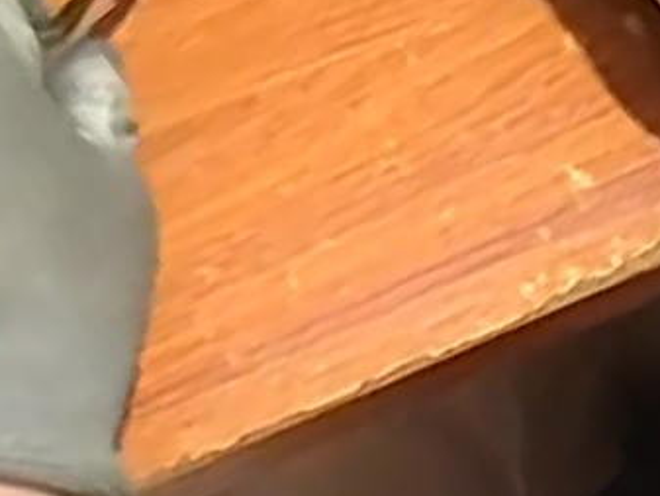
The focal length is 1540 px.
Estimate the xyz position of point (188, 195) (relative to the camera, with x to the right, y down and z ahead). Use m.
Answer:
(-0.036, -0.014, 0.396)

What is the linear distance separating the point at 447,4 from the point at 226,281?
100mm

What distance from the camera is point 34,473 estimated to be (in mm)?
306

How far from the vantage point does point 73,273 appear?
321mm

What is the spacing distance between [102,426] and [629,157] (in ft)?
0.52

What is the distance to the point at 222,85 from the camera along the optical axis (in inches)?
16.04

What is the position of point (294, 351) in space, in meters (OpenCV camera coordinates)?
(-0.008, 0.025, 0.377)

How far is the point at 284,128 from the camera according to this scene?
40.3 centimetres

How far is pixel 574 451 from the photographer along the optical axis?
75.5cm

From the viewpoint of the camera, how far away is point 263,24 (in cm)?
41.6

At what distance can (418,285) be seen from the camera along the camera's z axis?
1.260ft

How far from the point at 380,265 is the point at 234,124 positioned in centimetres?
5.5

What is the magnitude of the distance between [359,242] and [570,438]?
39.6 centimetres

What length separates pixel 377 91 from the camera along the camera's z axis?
1.336 ft

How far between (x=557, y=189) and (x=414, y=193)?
37 mm

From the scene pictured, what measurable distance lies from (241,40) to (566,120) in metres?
0.09

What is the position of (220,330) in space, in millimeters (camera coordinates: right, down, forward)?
(-27, 20, 380)

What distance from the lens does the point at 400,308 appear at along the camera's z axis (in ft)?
1.25
